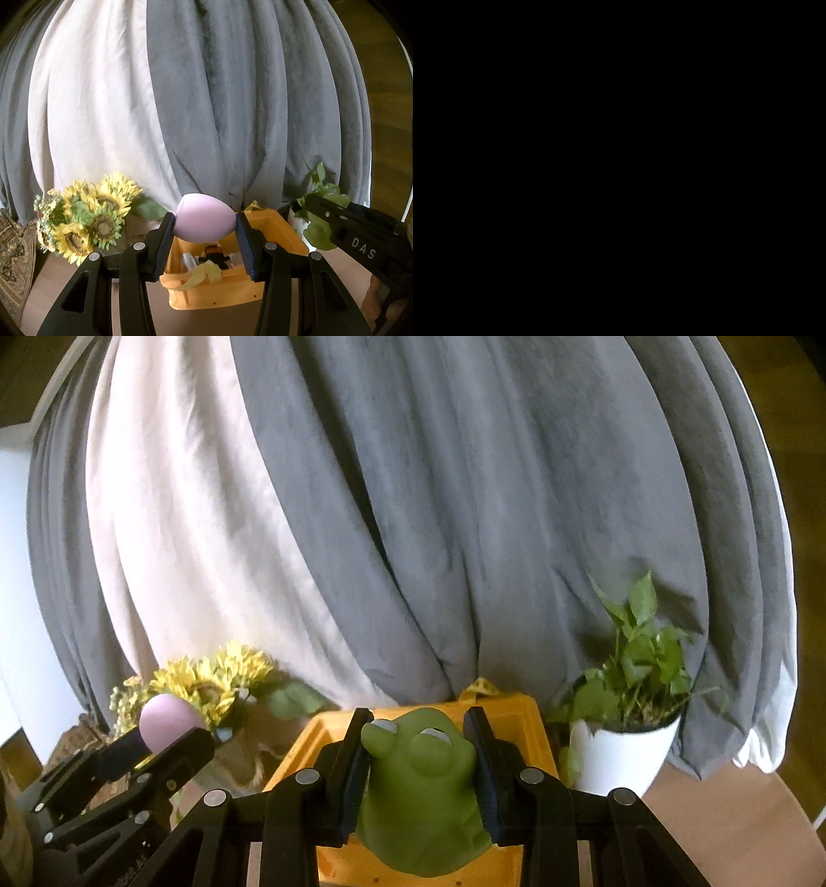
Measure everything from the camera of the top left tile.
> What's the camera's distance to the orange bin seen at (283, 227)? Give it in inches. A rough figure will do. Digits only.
13
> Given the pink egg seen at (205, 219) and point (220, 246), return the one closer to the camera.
pink egg seen at (205, 219)
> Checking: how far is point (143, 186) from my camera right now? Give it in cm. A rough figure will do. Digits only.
40
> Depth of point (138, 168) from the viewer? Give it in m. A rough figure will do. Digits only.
0.37
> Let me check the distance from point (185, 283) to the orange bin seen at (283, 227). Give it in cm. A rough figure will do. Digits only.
26
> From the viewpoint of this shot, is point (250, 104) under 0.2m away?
No
